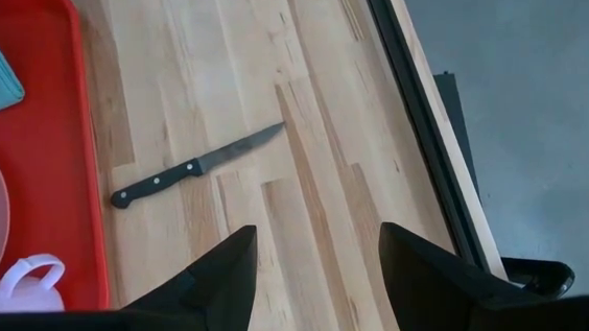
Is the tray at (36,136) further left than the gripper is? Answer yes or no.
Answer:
yes
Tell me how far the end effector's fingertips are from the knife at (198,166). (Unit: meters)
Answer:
0.292
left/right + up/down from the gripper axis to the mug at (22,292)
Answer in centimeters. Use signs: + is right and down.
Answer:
[-25.2, 14.9]
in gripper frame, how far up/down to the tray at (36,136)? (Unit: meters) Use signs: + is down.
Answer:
0.036
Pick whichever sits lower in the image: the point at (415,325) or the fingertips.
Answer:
the point at (415,325)
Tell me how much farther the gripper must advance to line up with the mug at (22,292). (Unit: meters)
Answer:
0.155
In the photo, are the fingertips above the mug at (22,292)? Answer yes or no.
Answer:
yes
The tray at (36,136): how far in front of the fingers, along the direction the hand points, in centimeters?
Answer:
29.4
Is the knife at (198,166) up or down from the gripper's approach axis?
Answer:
down
